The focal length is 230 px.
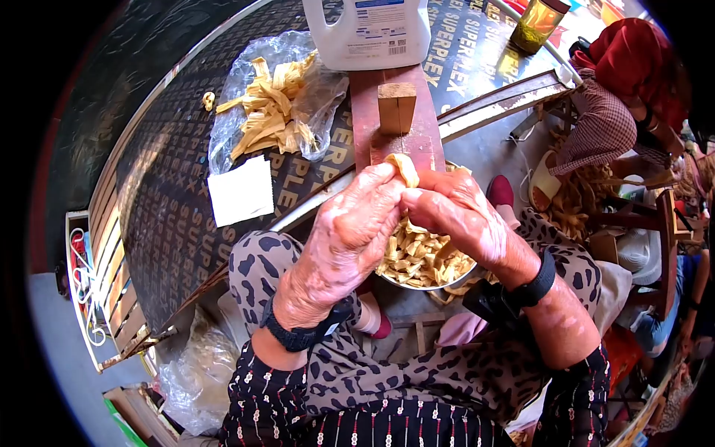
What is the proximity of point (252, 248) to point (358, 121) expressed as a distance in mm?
219

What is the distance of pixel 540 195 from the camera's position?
62.6 cm

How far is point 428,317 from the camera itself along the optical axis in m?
0.650

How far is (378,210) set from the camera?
6.37 inches

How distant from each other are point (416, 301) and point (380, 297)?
0.378ft

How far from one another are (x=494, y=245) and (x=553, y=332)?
0.424 ft

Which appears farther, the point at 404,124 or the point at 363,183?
the point at 404,124

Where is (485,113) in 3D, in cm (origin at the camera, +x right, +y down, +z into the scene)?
(17.4, -20.5, 30.4)

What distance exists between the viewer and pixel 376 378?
31.6cm

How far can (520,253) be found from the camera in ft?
0.560

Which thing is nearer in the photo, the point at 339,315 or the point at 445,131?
the point at 339,315

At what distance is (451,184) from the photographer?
0.537ft

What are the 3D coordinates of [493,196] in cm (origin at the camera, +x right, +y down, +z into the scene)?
(34.6, -13.0, 62.3)

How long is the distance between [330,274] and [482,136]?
2.413 ft

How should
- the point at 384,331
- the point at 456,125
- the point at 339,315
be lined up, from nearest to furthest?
the point at 339,315
the point at 456,125
the point at 384,331

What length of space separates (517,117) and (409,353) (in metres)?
0.929

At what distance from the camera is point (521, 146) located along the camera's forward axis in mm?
627

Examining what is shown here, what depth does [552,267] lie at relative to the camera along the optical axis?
16.7cm

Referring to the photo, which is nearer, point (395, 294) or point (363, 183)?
point (363, 183)

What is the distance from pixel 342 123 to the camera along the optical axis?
0.306m

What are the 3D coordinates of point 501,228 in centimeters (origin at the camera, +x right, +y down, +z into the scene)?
(9.9, -0.9, 16.7)

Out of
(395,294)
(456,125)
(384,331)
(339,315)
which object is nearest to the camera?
(339,315)

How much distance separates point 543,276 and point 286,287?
0.232 meters
